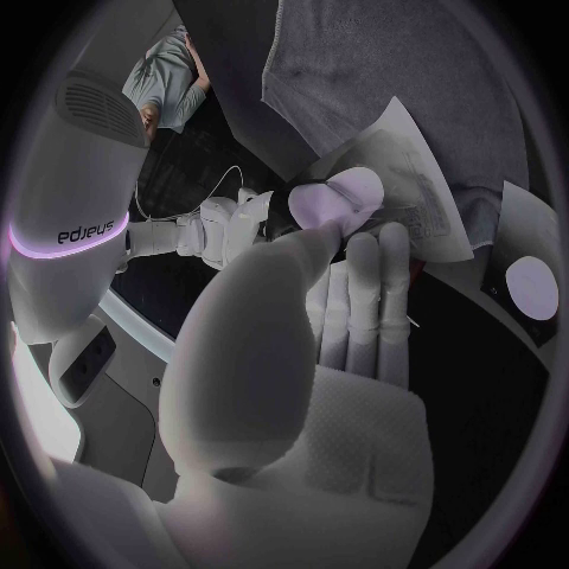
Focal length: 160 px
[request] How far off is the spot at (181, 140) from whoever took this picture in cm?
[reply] 87.6 centimetres
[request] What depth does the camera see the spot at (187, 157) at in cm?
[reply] 94.3 centimetres
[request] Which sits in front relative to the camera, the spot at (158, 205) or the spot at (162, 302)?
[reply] The spot at (158, 205)
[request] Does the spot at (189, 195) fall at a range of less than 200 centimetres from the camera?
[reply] Yes
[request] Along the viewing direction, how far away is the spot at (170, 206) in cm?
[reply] 105.5 centimetres
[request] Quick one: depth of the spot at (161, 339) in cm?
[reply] 120.4 centimetres
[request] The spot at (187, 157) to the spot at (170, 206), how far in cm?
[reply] 35.6 centimetres
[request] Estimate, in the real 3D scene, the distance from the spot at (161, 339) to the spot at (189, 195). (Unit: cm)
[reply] 106.8 centimetres
